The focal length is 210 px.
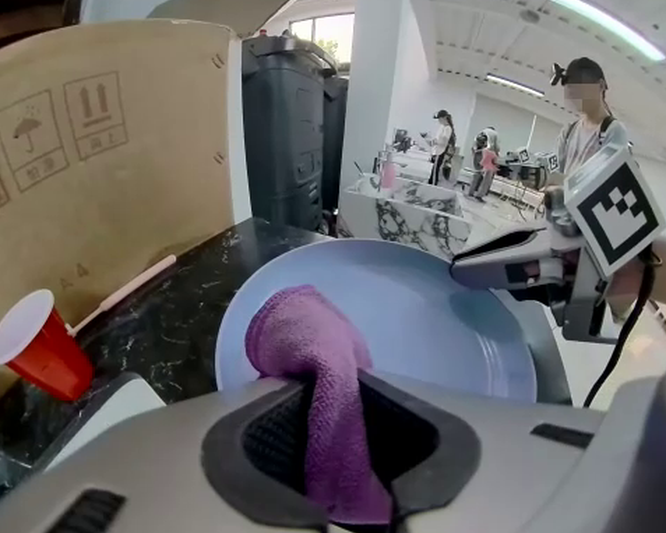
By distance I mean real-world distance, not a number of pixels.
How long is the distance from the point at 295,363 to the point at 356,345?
33 mm

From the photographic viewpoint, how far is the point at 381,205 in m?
0.695

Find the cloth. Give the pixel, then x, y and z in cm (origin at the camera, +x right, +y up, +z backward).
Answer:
(313,374), at (-0.9, -4.9, -8.9)

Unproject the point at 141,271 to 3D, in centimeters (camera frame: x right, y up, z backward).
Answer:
(-24.4, -0.5, -21.5)

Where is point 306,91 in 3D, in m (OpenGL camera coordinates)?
(-0.106, 0.699, -0.699)

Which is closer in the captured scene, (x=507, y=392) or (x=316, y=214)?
(x=507, y=392)

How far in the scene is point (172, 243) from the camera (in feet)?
0.806

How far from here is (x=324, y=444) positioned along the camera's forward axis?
7.9 centimetres

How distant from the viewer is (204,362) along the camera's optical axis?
0.493 feet

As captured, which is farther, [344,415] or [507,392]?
[507,392]

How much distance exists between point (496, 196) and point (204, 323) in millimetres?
4816

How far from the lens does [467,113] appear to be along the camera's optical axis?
335.3cm

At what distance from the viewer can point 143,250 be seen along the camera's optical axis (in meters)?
0.208

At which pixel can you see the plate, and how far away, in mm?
(444, 316), 202 mm

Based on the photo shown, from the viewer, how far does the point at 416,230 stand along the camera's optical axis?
685 mm

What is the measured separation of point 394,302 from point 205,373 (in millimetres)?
190

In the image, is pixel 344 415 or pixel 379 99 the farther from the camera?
pixel 379 99

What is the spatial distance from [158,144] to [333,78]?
1314 millimetres

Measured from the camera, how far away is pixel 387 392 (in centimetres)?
7.6
